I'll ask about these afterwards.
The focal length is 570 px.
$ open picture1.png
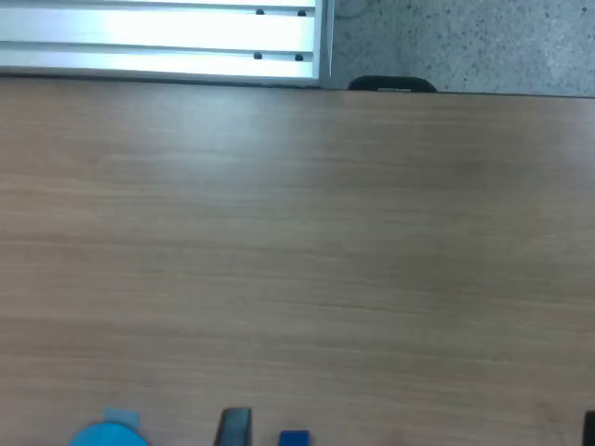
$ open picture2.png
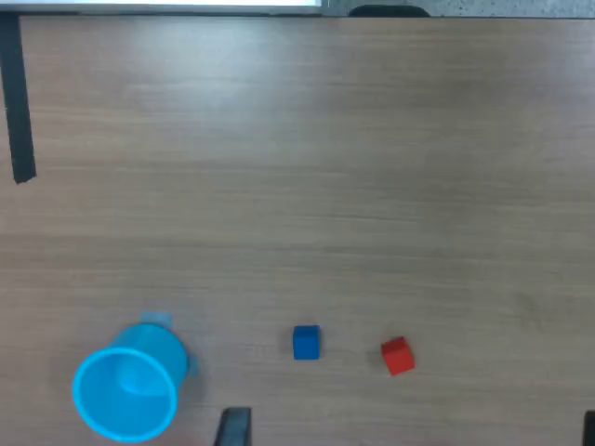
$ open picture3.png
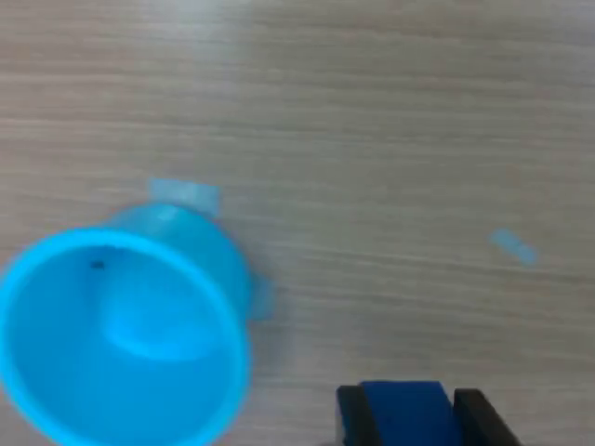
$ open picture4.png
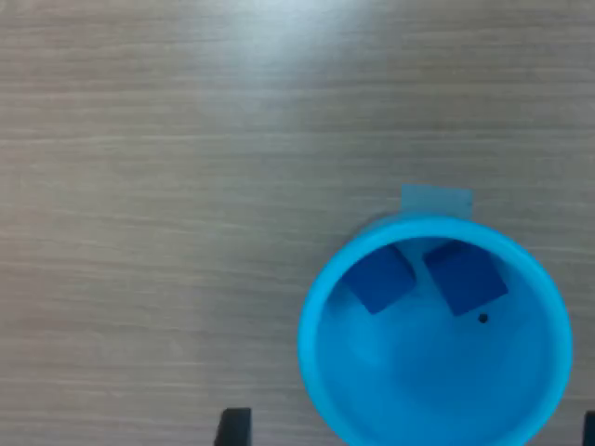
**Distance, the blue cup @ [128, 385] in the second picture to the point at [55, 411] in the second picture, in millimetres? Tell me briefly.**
roughly 95 mm

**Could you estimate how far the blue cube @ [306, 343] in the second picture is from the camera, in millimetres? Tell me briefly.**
The depth is 563 mm.

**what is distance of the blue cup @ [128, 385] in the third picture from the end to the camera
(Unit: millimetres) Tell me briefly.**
Somewhere near 611 mm.

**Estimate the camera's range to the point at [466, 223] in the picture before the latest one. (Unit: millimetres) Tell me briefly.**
Looks like 270 mm.

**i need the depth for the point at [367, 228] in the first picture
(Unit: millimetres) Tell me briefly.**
I'd estimate 479 mm.

